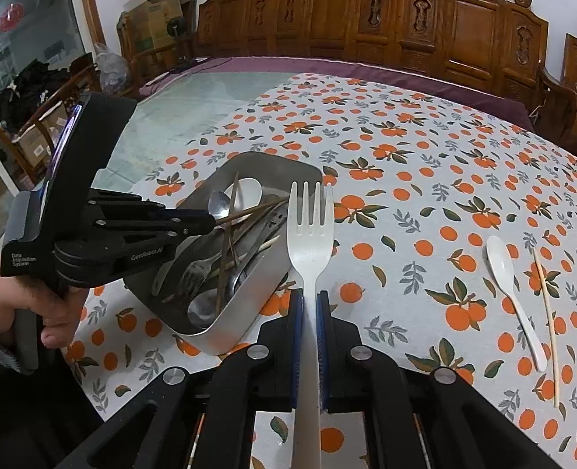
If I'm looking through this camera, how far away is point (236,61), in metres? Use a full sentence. Point (236,61) lies at roughly 1.337 m from the camera.
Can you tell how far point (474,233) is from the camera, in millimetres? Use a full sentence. In this image, the depth of point (474,233) is roughly 258 mm.
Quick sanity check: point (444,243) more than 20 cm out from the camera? yes
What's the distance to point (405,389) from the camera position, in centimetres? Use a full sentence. Looking through the camera, point (405,389) is about 6.0 cm away.
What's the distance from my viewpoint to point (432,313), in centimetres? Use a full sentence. The depth of point (432,313) is 21.1 cm.
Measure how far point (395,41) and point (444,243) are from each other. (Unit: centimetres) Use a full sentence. The Euclidean distance from point (395,41) to point (444,243) measures 116.0 cm.
